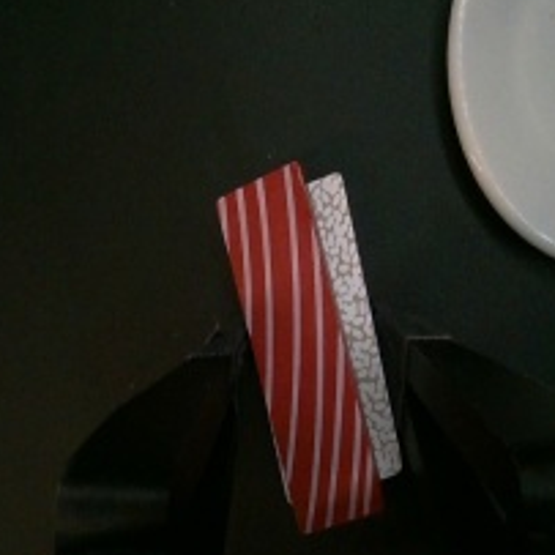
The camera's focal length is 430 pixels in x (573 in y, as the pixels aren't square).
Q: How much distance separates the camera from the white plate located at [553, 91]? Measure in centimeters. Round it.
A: around 14 cm
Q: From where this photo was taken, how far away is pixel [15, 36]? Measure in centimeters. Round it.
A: around 17 cm
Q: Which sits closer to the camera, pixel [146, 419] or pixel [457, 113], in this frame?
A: pixel [146, 419]
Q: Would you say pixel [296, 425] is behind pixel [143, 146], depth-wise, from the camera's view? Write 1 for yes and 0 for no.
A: 0
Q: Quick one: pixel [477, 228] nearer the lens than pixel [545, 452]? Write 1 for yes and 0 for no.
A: 0
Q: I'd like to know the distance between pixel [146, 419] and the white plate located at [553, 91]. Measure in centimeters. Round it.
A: around 15 cm
